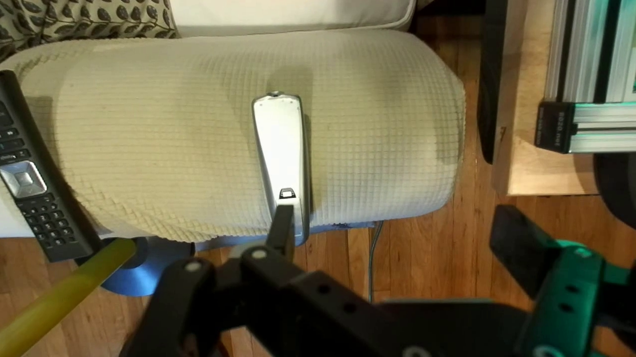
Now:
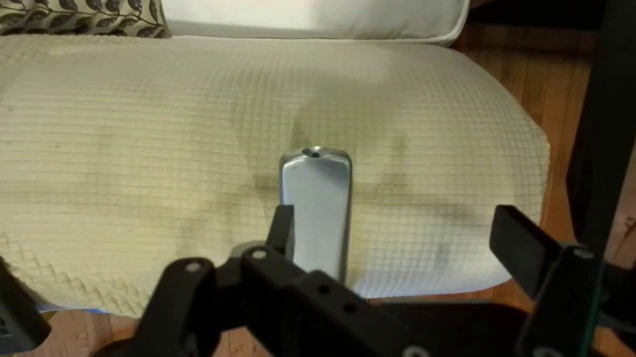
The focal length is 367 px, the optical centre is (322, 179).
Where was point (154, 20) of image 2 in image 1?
[167, 26]
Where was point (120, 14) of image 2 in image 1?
[141, 22]
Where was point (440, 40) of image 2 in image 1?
[395, 25]
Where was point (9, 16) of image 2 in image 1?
[63, 27]
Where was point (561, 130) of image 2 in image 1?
hidden
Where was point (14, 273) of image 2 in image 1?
[77, 198]
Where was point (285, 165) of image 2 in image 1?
[255, 104]
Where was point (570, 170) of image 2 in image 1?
[478, 107]
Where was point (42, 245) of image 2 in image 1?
[96, 177]
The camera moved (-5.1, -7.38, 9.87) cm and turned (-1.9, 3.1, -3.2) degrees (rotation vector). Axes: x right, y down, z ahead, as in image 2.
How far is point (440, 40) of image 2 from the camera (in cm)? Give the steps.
Same point in image 1: (395, 25)
Lens distortion: small
Without the rotation = (395, 25) rotated by (1.9, -3.1, 3.2) degrees = (384, 16)
Shift in x = 384 − 440 = -56 px
Pixels from centre = 384 − 322 = 62 px
Depth = (focal length × move right − pixels from centre × move ahead) / shift = (367 × (-5.1) − 62 × 9.87) / (-56) = (-1871.7 − 611.94) / (-56) = -2483.64 / (-56) = 44.4 cm
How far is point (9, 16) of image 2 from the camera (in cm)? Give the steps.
Same point in image 1: (63, 27)
Lens distortion: small
Without the rotation = (63, 27) rotated by (1.9, -3.1, 3.2) degrees = (38, -10)
Shift in x = 38 − 9 = 29 px
Pixels from centre = 38 − 322 = -284 px
Depth = (focal length × move right − pixels from centre × move ahead) / shift = (367 × (-5.1) − (-284) × 9.87) / 29 = (-1871.7 − (-2803.08)) / 29 = 931.38 / 29 = 32.1 cm
